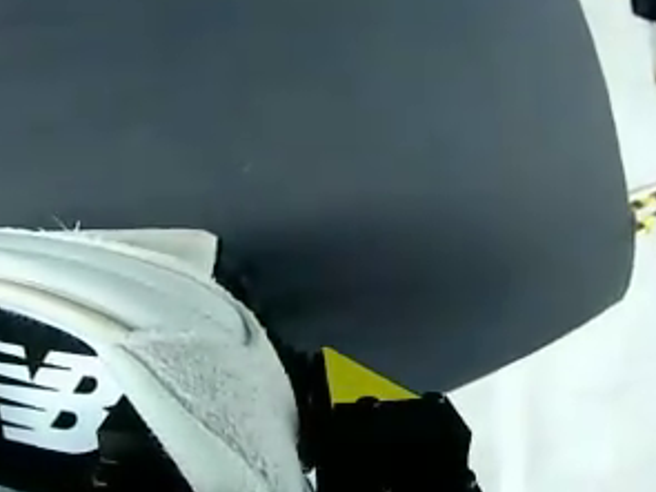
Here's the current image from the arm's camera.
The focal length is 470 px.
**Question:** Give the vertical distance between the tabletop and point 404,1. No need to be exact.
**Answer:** Roughly 0.00 m.

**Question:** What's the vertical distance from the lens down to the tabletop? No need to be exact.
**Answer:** Roughly 0.34 m.

